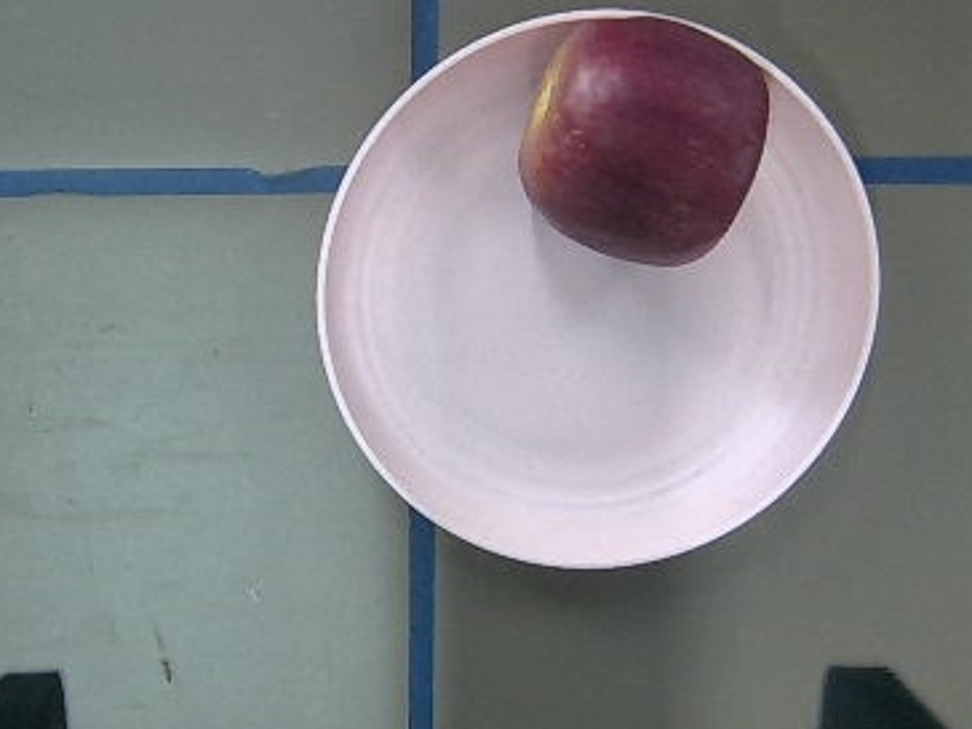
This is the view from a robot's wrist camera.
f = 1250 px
**Measure the width of the apple from the image. Use mm. Just the number.**
73

**What is the depth value of the apple (mm)? Just the number.**
377

